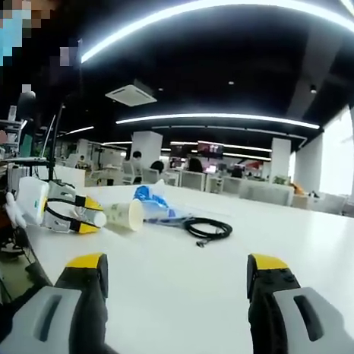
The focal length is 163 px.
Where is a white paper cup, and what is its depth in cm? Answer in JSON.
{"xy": [124, 214], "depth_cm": 34.6}
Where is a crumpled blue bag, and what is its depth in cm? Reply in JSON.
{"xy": [150, 202], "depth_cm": 42.9}
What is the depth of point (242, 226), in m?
0.493
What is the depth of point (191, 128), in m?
4.725
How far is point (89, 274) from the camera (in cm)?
7.6
